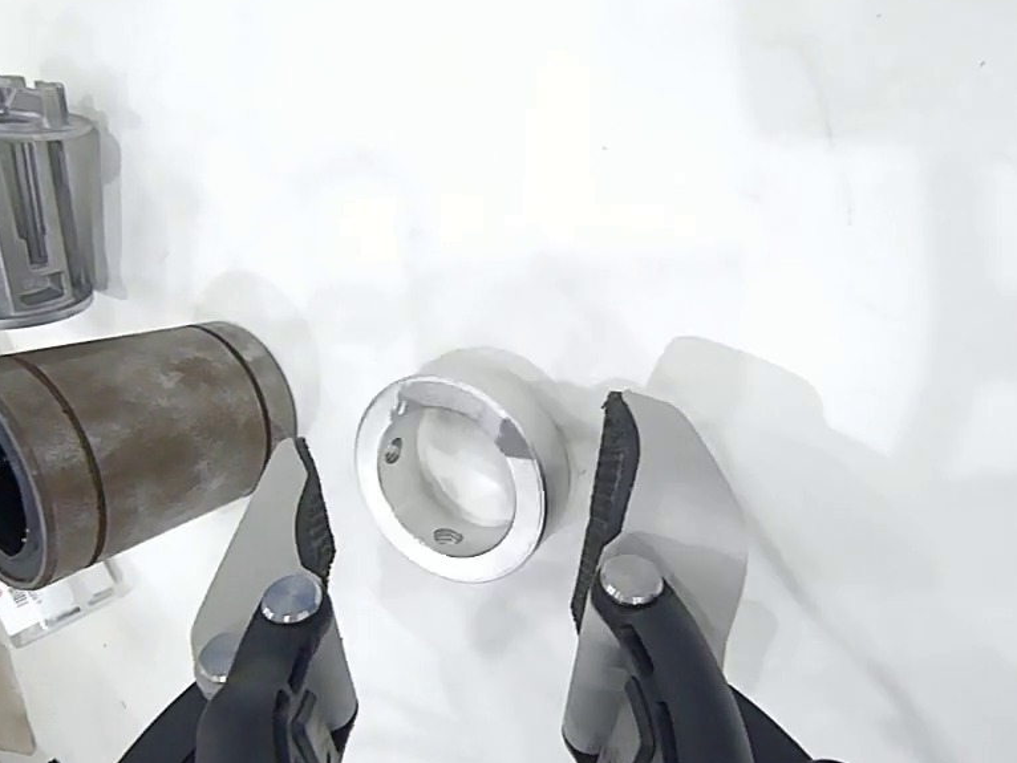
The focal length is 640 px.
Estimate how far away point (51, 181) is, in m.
0.175
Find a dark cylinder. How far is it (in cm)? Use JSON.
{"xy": [65, 455], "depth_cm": 12.7}
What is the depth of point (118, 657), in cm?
27.1
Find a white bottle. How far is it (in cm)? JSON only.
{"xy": [31, 616], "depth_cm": 22.4}
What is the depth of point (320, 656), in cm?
8.3
